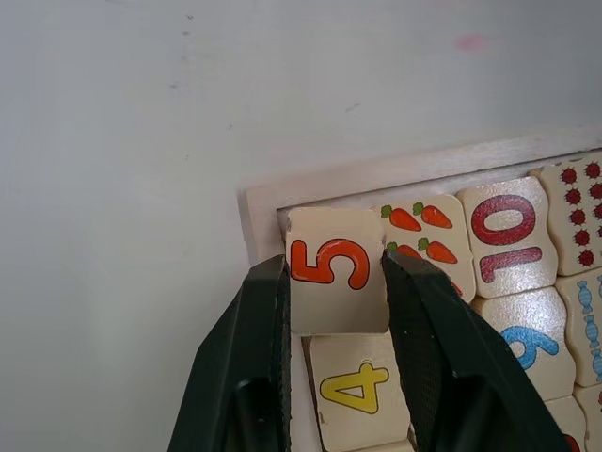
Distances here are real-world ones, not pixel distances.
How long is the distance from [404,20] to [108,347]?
0.14 meters

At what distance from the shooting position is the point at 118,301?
0.11 m

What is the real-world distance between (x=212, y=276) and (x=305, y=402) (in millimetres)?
48

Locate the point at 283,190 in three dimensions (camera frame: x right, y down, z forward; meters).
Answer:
(-0.005, -0.011, 0.114)

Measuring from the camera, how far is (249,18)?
115 millimetres

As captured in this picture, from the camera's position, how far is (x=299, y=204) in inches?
4.52

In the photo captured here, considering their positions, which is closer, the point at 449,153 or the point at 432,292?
the point at 432,292

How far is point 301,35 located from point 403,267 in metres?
0.08

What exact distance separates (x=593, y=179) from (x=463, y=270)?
0.173 ft

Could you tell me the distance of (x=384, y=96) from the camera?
0.388 ft

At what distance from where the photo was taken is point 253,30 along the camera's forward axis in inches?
4.53

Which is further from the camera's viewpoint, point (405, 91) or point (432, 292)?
point (405, 91)

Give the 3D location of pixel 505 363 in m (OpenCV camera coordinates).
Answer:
(0.034, 0.022, 0.060)

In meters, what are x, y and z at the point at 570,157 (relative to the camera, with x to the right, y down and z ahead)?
(0.089, -0.023, 0.121)

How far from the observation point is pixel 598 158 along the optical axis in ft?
0.39

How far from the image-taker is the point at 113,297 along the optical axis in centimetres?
11.2

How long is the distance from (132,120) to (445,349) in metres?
0.11

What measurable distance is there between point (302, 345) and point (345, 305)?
0.03 m

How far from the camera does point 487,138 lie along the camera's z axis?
0.393 feet

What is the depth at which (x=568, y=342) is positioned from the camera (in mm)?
117

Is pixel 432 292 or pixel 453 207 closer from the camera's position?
pixel 432 292
